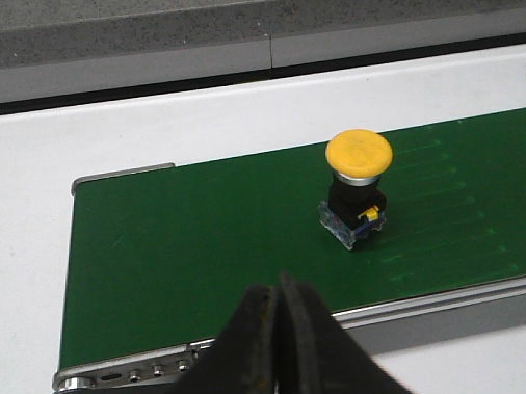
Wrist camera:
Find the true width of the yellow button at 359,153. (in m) 0.036 m
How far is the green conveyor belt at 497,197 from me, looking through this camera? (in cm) 36.3 cm
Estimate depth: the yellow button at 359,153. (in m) 0.277 m
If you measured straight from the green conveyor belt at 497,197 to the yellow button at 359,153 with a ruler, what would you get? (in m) 0.143 m
